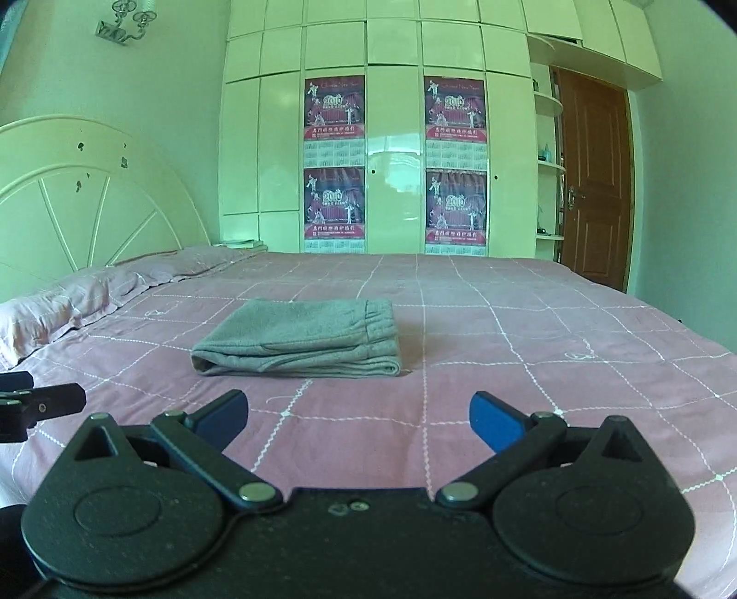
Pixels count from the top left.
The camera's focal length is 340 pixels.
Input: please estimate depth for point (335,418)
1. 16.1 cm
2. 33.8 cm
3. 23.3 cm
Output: 2
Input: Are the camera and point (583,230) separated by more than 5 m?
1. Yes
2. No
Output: 2
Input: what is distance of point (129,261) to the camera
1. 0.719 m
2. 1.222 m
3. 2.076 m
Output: 2
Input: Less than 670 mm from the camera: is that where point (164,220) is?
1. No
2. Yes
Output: 1
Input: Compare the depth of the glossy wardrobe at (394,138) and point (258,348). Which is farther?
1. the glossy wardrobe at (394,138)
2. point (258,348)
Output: 1
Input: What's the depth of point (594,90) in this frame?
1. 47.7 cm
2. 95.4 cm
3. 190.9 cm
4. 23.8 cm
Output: 3
